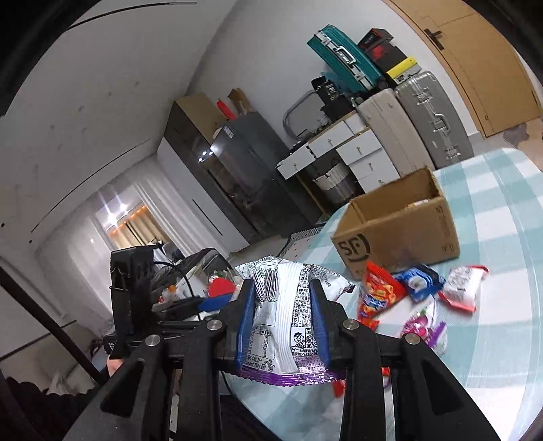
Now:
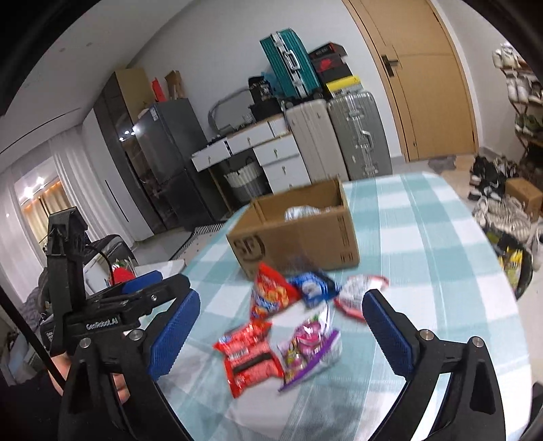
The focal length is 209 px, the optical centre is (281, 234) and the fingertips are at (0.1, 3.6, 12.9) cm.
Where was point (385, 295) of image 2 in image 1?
[486, 284]
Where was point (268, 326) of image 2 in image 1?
[376, 323]
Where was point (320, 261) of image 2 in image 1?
[423, 254]
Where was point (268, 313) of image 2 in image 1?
[376, 311]
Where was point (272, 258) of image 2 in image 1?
[377, 256]
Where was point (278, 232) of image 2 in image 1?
[381, 229]
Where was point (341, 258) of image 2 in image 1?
[442, 250]
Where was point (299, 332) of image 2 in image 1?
[407, 327]
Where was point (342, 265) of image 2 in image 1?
[444, 257]
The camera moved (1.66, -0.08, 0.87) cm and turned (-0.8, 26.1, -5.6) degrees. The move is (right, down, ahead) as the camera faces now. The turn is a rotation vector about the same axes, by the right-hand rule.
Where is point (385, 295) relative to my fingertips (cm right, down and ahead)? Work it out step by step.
Same point in image 1: (486, 284)
Lens distortion: too large to triangulate
Depth by eye ≈ 28.8 cm
Right of the camera ≈ 16.4 cm
Down from the camera ≈ 9.5 cm
Offset = (right, down, depth) - fingertips = (16.4, 9.5, 28.8) - (0.1, 3.6, 12.9) = (16.3, 5.9, 15.9) cm
Would the fingertips close on that exact spot? no
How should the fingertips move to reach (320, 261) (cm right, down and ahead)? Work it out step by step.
Same point in image 1: (423, 254)
Lens distortion: too large to triangulate
Depth by eye ≈ 37.0 cm
Right of the camera ≈ 7.1 cm
Down from the camera ≈ 4.7 cm
Offset = (right, down, depth) - fingertips = (7.1, 4.7, 37.0) - (0.1, 3.6, 12.9) = (7.0, 1.1, 24.1) cm
Would the fingertips close on that exact spot? no
